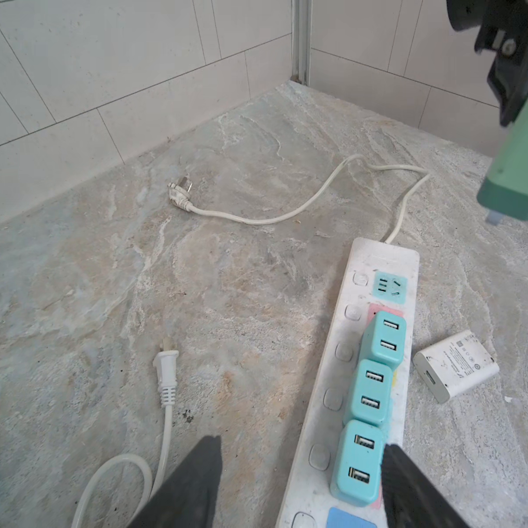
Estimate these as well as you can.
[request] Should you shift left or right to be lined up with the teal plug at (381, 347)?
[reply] Right
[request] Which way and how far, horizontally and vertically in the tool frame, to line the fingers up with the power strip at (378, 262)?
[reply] Right by 0.084 metres, down by 0.050 metres
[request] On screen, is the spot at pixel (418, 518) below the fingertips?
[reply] Yep
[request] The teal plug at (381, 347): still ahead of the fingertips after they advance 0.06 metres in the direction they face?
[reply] Yep
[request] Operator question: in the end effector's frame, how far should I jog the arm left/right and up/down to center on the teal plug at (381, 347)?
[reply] Right by 0.059 metres, down by 0.059 metres
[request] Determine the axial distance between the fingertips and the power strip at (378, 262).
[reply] Approximately 0.240 metres
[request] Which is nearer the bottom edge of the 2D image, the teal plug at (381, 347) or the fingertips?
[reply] The fingertips
